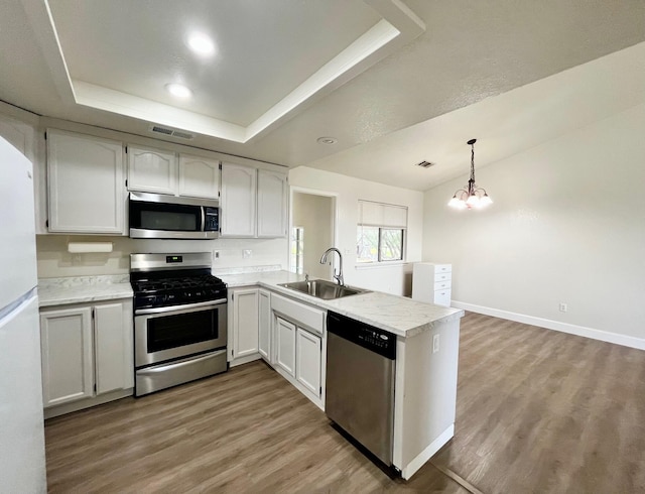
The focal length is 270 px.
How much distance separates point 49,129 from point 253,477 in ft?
10.00

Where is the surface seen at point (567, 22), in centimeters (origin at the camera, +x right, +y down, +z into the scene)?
(111, -101, 122)

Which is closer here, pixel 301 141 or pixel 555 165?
pixel 301 141

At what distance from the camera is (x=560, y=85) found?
3043 millimetres

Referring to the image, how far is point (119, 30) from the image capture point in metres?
1.49

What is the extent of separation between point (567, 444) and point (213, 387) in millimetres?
2898

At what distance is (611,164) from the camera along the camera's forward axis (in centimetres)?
388

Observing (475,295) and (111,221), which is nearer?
(111,221)

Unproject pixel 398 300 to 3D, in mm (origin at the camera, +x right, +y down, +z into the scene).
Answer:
(601, 426, 2133)

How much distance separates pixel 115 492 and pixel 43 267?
2031mm

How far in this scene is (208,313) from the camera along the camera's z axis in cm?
271

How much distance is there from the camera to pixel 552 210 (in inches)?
173

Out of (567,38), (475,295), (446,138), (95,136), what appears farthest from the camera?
(475,295)

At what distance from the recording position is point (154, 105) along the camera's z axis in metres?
2.29

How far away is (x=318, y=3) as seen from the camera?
4.22 ft

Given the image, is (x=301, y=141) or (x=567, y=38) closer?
(x=567, y=38)

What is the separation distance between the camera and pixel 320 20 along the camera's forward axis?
1392 millimetres

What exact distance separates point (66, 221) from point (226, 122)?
1636 mm

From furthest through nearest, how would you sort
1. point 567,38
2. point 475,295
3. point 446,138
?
point 475,295 > point 446,138 > point 567,38

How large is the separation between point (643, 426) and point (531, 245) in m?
3.03

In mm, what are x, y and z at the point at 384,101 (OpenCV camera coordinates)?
(449, -1055, 1955)

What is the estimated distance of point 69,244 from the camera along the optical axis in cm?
246

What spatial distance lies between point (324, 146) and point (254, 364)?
2543 millimetres
